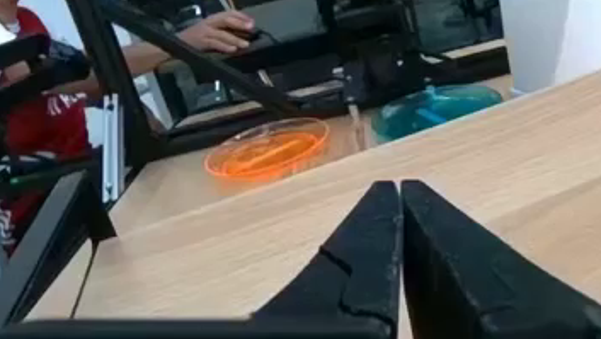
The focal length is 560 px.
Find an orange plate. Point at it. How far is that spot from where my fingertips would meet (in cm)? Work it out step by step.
Where the fingertips would meet: pixel (405, 201), depth: about 10.9 cm
Orange plate: pixel (271, 150), depth: about 70.8 cm
Forward = object depth - fingertip depth = 70.8 - 10.9 = 59.9 cm
Right of the fingertips: about -11.2 cm
Down from the fingertips: about 3.7 cm
Distance = sqrt(forward^2 + right^2 + down^2) = sqrt(59.9^2 + (-11.2)^2 + 3.7^2) = 61.1 cm
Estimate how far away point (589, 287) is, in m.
0.281
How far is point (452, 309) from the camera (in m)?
0.068
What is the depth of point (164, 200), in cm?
66.2
